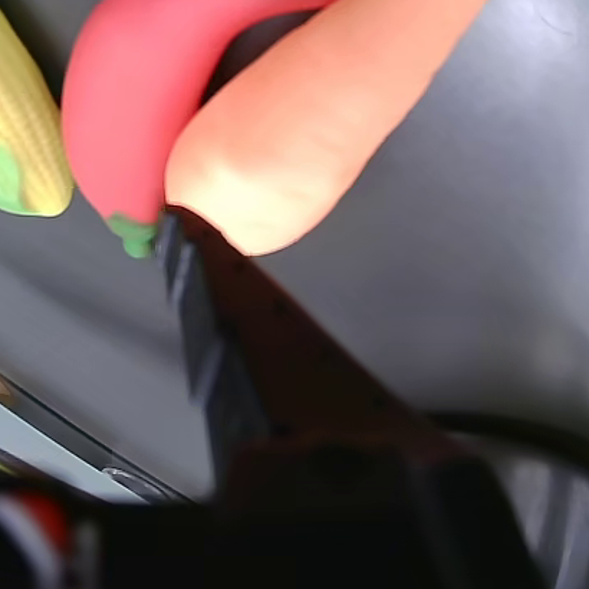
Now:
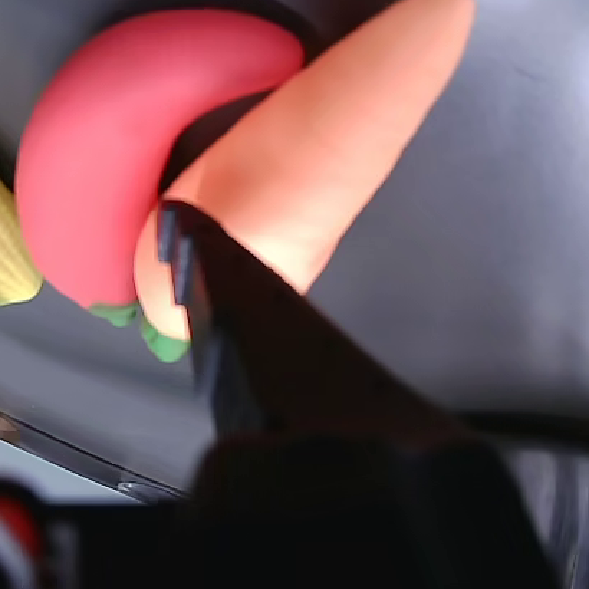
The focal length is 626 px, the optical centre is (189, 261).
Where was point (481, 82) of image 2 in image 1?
[510, 28]
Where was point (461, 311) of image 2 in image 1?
[476, 281]
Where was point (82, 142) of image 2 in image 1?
[139, 29]
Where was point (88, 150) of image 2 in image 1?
[144, 37]
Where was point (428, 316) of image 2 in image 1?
[443, 284]
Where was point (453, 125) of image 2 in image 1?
[482, 69]
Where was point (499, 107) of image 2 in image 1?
[525, 55]
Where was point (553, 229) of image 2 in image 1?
[572, 194]
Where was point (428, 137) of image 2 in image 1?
[459, 79]
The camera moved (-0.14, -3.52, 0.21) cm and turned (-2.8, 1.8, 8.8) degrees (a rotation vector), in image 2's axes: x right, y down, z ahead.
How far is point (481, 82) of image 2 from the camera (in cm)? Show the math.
In image 1: (510, 28)
Lens distortion: too large to triangulate
Depth ≈ 12.8 cm
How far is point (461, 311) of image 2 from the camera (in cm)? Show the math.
In image 1: (476, 281)
Lens distortion: too large to triangulate
Depth ≈ 20.1 cm
